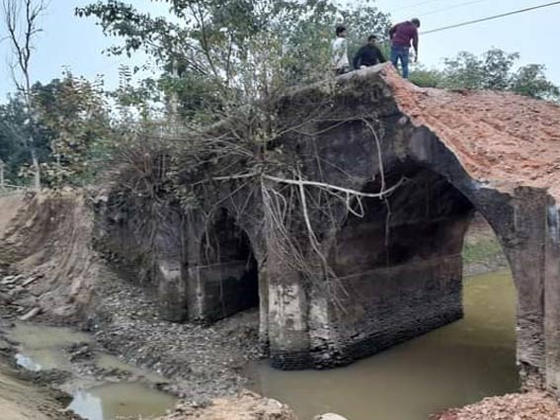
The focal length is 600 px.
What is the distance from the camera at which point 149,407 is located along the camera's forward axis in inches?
362

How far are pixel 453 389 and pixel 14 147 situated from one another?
27.5 m

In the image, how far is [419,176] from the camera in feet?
32.3

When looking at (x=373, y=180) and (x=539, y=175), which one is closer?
(x=539, y=175)

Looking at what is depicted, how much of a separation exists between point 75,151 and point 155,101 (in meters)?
2.16

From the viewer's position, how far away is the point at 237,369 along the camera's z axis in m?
10.2

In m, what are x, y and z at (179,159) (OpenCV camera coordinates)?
(-1.88, -0.94, 11.27)

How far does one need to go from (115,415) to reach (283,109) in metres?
5.51

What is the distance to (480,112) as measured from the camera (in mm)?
9632

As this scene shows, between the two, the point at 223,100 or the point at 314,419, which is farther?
the point at 223,100

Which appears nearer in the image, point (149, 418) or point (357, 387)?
point (149, 418)

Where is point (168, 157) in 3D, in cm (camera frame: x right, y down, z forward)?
(-216, -101, 1167)

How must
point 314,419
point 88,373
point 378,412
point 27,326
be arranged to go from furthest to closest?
point 27,326 → point 88,373 → point 378,412 → point 314,419

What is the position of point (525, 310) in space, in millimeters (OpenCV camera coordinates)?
(3055, 1252, 7262)

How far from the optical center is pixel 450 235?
12.3 metres

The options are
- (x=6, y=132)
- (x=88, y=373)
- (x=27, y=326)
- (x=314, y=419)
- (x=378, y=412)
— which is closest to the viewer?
(x=314, y=419)

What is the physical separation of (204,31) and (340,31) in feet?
8.11

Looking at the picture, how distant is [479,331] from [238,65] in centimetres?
728

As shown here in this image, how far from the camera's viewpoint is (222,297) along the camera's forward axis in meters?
12.6

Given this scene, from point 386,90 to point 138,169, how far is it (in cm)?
585

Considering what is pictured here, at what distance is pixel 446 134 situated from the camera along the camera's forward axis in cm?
841

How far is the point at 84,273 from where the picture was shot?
14.5 m

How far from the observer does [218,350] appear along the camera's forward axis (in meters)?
11.0
